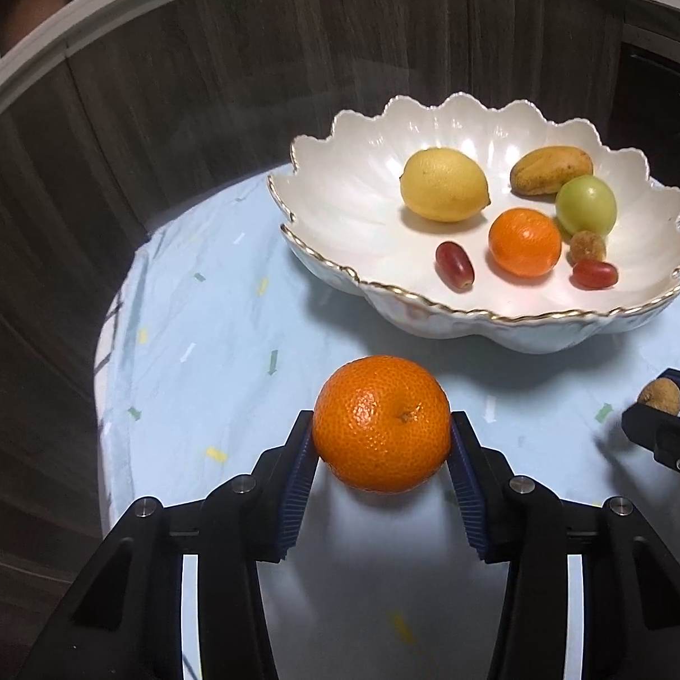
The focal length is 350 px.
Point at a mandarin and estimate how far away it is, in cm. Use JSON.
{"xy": [380, 422], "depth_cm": 9.7}
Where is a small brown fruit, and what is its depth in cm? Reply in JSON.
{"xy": [661, 395], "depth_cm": 10.8}
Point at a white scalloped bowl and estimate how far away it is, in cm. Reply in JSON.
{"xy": [350, 228], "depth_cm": 23.0}
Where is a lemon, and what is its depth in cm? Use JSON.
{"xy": [443, 185], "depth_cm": 20.7}
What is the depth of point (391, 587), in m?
0.113
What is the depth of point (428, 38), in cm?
38.8
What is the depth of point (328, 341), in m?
0.191
